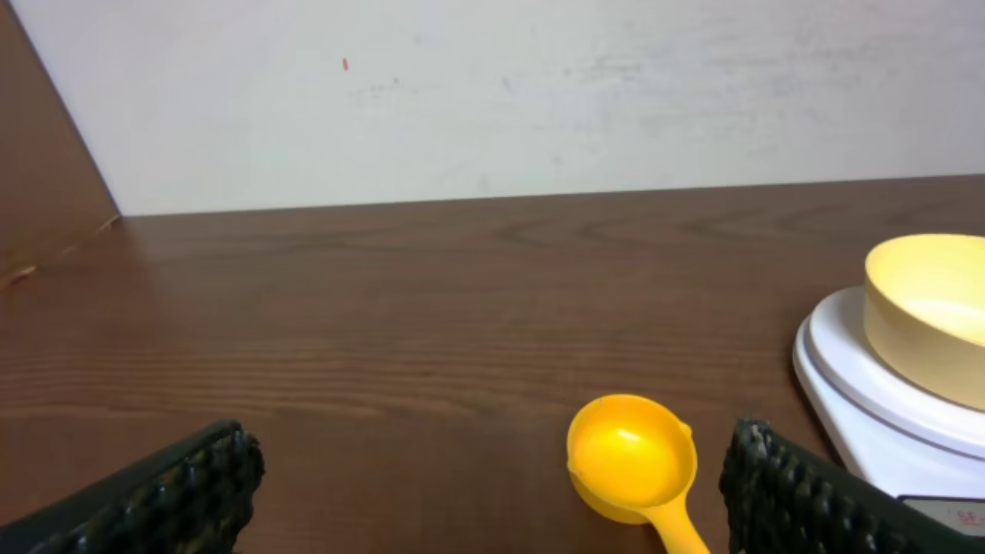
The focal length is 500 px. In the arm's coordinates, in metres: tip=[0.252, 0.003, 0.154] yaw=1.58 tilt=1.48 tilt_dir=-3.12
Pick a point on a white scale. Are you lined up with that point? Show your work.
White scale: pixel (908, 437)
Where the gripper would land if lowered vertically: below the image
Gap right in the image: about 0.199 m
Gap up in the image: about 0.109 m
Image right, in the arm's axes = (cos(yaw), sin(yaw)) = (cos(1.58), sin(1.58)) = (-0.009, 1.000)
Image up, in the arm's axes = (-sin(yaw), cos(yaw)) = (-1.000, -0.009)
Move = gap right * image right + gap up * image up = 0.199 * (-0.009, 1.000) + 0.109 * (-1.000, -0.009) = (-0.111, 0.198) m
Goal = tip + move = (0.252, 0.003) + (-0.111, 0.198) = (0.141, 0.201) m
Distance to move = sqrt((-0.111)^2 + 0.198^2) = 0.227 m
Lined up (within 0.02 m)? 0.227 >= 0.02, so no
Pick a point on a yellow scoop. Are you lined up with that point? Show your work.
Yellow scoop: pixel (631, 445)
Where the gripper would land if lowered vertically: below the image
Gap right in the image: about 0.066 m
Gap up in the image: about 0.132 m
Image right, in the arm's axes = (cos(yaw), sin(yaw)) = (cos(1.58), sin(1.58)) = (-0.009, 1.000)
Image up, in the arm's axes = (-sin(yaw), cos(yaw)) = (-1.000, -0.009)
Move = gap right * image right + gap up * image up = 0.066 * (-0.009, 1.000) + 0.132 * (-1.000, -0.009) = (-0.133, 0.065) m
Goal = tip + move = (0.252, 0.003) + (-0.133, 0.065) = (0.119, 0.068) m
Distance to move = sqrt((-0.133)^2 + 0.065^2) = 0.148 m
Lined up (within 0.02 m)? 0.148 >= 0.02, so no
